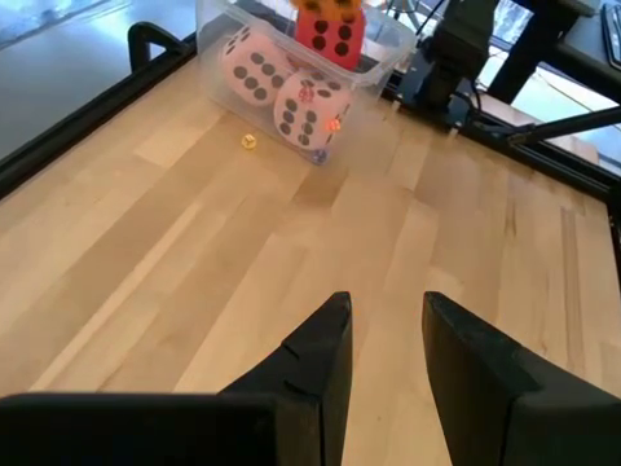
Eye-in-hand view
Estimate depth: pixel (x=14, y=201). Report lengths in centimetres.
Approx. 42.9 cm
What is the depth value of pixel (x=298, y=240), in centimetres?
Approx. 48.5 cm
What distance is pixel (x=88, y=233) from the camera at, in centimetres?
Approx. 42.8 cm
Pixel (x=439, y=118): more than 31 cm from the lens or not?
Yes
